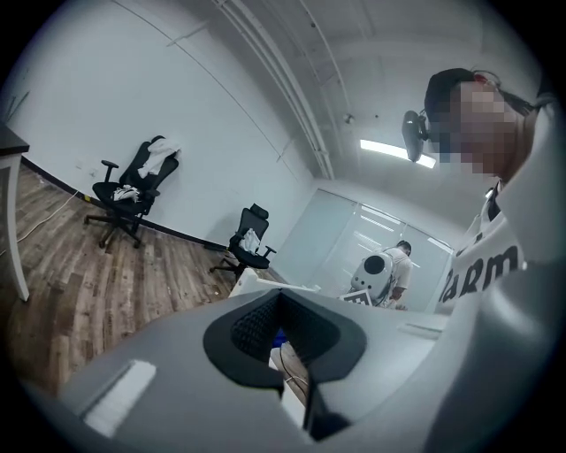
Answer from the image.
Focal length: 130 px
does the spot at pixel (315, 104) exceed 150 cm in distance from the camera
Yes.

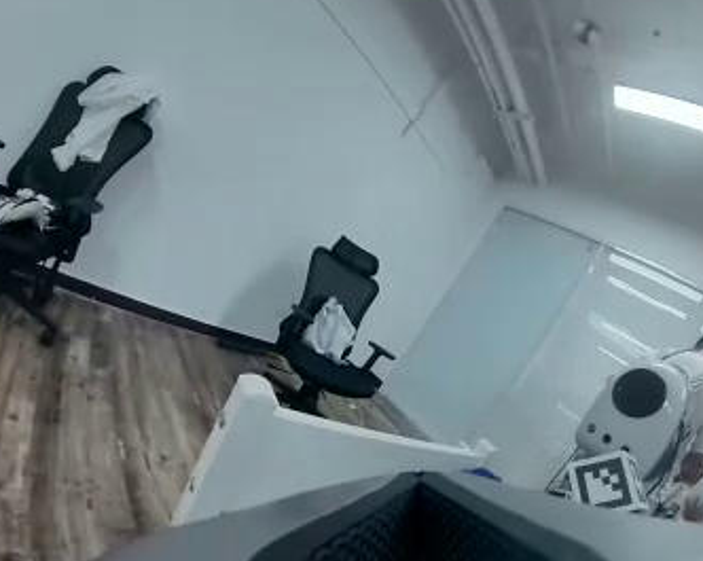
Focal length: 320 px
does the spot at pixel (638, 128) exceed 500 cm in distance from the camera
No.

